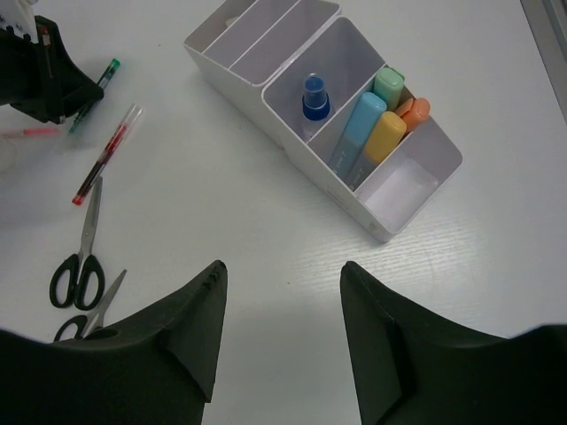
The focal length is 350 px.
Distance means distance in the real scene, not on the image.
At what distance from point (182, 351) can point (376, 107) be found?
24.2cm

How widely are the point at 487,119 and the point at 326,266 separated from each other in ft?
0.761

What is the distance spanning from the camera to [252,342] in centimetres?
35.4

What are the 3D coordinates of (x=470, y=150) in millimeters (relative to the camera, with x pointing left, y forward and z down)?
(-192, 364, -67)

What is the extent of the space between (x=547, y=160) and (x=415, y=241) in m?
0.158

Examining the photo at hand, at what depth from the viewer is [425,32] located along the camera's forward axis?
0.400m

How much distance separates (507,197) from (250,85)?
0.276 m

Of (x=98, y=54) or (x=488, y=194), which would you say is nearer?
(x=488, y=194)

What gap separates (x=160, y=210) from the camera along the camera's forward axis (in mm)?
398

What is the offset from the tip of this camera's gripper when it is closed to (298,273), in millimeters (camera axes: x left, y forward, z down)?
(-13, 213, 37)

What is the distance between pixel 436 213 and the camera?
355 mm

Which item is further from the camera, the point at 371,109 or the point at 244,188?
the point at 244,188

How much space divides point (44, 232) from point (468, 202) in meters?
0.481

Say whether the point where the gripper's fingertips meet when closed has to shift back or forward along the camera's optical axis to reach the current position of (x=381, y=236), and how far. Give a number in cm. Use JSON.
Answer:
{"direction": "forward", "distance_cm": 18.2}

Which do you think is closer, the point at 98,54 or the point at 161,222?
the point at 161,222

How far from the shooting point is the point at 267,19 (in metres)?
0.339

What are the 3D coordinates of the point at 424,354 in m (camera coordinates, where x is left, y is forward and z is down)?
(-0.024, 0.060, 0.024)

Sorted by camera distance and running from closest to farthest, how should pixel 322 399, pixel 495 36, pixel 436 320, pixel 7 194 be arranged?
1. pixel 436 320
2. pixel 322 399
3. pixel 495 36
4. pixel 7 194

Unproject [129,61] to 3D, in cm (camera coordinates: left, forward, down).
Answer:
(20.6, 44.9, -20.0)

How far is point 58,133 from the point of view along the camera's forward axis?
441 millimetres

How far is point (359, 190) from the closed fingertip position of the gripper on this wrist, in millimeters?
157

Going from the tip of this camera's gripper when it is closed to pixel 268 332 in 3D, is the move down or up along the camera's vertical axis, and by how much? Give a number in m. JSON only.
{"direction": "down", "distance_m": 0.096}

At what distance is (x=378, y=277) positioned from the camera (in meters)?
0.350

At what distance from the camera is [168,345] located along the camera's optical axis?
7.5cm

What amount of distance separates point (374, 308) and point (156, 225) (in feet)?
1.144

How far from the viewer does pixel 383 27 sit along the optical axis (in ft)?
1.341

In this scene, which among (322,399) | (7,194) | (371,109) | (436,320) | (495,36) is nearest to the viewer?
(436,320)
